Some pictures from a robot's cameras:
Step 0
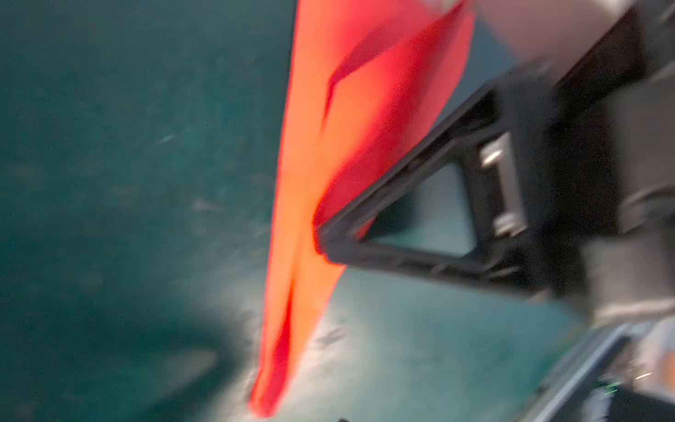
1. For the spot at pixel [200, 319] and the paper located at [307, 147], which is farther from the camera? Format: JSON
{"result": "paper located at [307, 147]"}
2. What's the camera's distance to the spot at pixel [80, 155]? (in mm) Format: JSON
{"result_mm": 94}
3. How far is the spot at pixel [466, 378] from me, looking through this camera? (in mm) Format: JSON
{"result_mm": 187}
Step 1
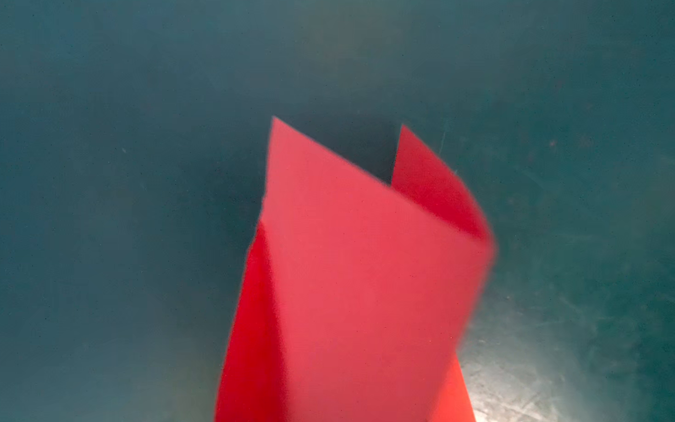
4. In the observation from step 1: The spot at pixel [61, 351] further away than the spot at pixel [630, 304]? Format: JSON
{"result": true}
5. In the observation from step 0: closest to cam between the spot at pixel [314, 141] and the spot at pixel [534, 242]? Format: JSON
{"result": "spot at pixel [534, 242]"}
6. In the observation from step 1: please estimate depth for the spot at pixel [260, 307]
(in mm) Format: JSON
{"result_mm": 109}
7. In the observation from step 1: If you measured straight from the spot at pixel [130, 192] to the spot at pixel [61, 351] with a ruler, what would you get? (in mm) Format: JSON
{"result_mm": 71}
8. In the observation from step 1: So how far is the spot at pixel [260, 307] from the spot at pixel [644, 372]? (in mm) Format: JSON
{"result_mm": 135}
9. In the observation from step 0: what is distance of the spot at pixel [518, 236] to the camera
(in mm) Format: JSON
{"result_mm": 95}
